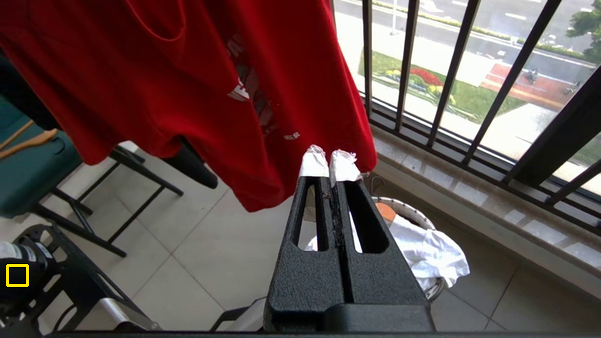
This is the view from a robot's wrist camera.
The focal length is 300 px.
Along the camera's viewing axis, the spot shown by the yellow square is 40.8 cm out.
